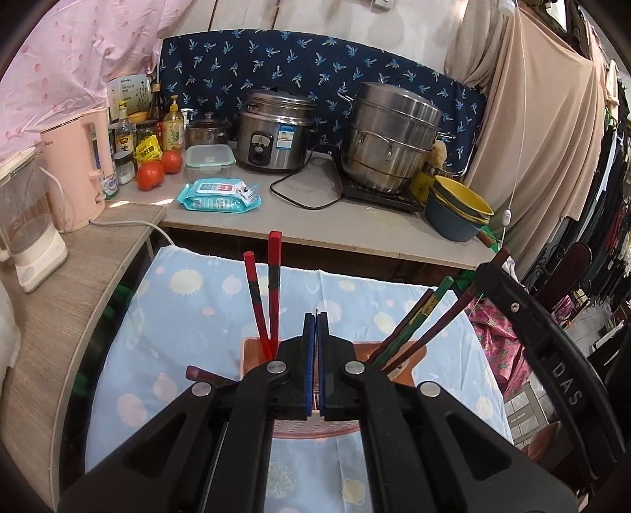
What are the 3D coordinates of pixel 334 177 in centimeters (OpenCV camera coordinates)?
(6.5, -28.6, 84.9)

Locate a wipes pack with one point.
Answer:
(221, 195)

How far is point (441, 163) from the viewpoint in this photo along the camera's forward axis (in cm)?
76.4

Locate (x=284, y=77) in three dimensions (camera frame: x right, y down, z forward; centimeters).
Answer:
(-12.5, -69.2, 75.0)

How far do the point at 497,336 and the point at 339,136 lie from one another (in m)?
1.079

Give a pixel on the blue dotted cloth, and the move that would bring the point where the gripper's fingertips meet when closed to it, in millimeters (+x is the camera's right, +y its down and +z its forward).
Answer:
(189, 308), offset (-201, 48, 212)

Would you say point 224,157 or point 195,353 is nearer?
point 195,353

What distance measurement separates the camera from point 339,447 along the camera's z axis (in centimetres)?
24.0

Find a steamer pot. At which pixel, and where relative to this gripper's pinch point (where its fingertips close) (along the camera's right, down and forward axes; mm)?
(391,138), offset (207, -359, 463)

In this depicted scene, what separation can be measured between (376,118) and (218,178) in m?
0.466

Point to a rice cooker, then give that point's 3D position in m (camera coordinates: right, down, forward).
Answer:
(276, 134), at (-0.117, -0.358, 0.647)

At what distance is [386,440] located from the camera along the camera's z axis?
0.150 feet

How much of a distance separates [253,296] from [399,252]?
0.477m

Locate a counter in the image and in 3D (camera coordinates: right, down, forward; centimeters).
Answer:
[316, 221], at (0.0, -8.4, 58.7)

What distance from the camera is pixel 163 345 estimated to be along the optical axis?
280 mm

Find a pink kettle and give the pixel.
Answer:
(75,170)

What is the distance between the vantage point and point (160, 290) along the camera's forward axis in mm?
348

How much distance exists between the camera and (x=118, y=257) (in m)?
0.324

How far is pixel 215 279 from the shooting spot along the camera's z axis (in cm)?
40.1

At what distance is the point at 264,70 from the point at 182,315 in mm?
905

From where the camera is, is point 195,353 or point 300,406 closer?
point 300,406

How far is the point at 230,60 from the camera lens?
68.0 centimetres

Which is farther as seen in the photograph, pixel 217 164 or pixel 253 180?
pixel 253 180
